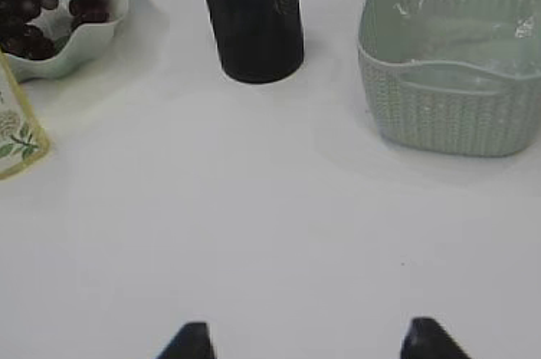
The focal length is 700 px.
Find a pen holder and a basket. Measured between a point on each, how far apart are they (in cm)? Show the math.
Pen holder: pixel (255, 15), depth ≈ 57.7 cm
Basket: pixel (469, 17), depth ≈ 65.0 cm
Gap across the image ≈ 19.2 cm
Depth gap = 65.0 − 57.7 = 7.3 cm
Distance = √(gap across the image² + depth gap²) = √(19.2² + 7.3²) = 20.5 cm
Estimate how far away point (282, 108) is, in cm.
60.7
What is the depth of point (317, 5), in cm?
70.3
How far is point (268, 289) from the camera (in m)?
0.485
